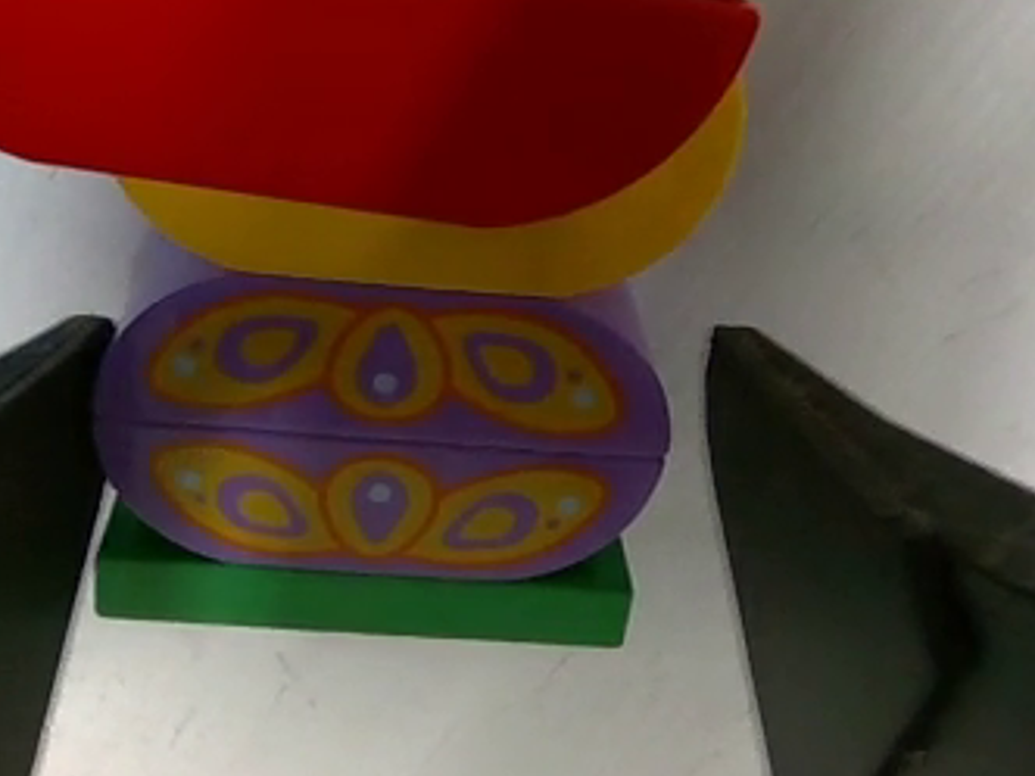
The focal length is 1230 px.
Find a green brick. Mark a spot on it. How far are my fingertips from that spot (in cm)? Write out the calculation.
Where the fingertips would meet: at (406, 352), depth ≈ 14.9 cm
Green brick: at (144, 574), depth ≈ 12.4 cm
Ahead = object depth - fingertip depth = 12.4 - 14.9 = -2.5 cm
Right of the fingertips ≈ -2.6 cm
Down from the fingertips ≈ 2.0 cm
Total distance = sqrt(ahead^2 + right^2 + down^2) = sqrt((-2.5)^2 + (-2.6)^2 + 2.0^2) = 4.1 cm
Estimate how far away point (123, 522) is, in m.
0.129
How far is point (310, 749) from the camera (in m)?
0.200
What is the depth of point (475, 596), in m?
0.126
